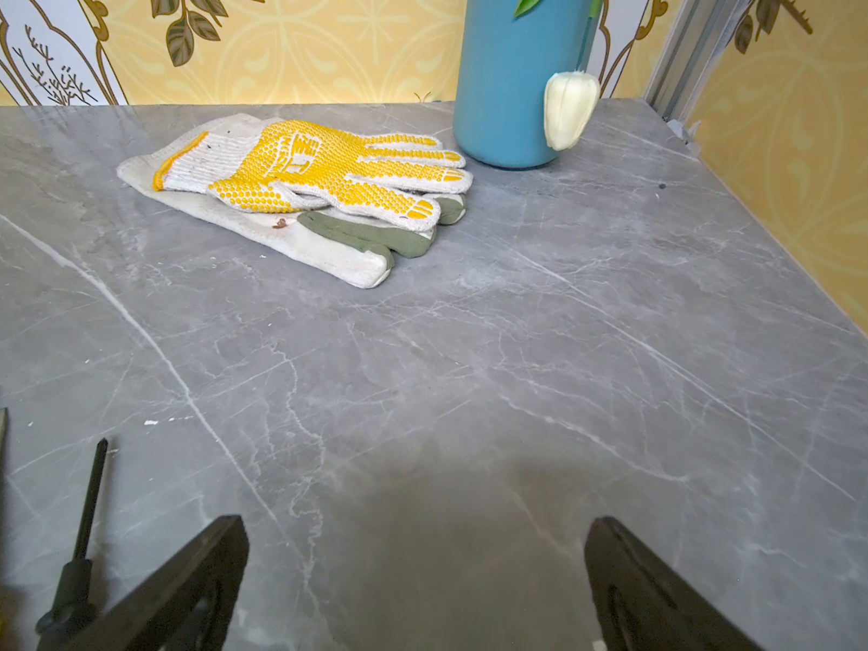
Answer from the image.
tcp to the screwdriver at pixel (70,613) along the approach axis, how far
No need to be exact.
~1 centimeter

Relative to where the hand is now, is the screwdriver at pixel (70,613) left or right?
left

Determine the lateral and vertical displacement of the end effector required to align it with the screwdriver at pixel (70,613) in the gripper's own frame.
0.118 m to the left, then 0.052 m down

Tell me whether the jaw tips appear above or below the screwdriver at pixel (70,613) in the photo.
above

